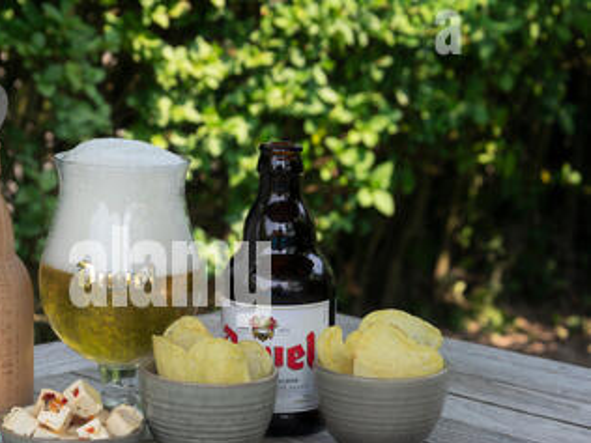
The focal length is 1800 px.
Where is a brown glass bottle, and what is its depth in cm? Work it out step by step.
Location: (283, 288)
Edge pixels: (272, 142), (294, 434)
Apparent size = √((294 - 272)² + (434 - 142)²) = 293 px
Physical size ≈ 21.1 cm
Depth = focal length · physical size / apparent size = 1800 · 21.1 / 293 = 129.6 cm
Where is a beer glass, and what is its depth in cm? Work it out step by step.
Location: (118, 255)
Edge pixels: (109, 402), (124, 141)
Apparent size = √((124 - 109)² + (402 - 141)²) = 261 px
Physical size ≈ 18.5 cm
Depth = focal length · physical size / apparent size = 1800 · 18.5 / 261 = 127.6 cm
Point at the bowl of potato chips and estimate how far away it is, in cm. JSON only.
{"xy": [206, 395], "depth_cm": 122.1}
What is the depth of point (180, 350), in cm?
122.8
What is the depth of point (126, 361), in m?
1.312
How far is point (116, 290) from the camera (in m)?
1.265
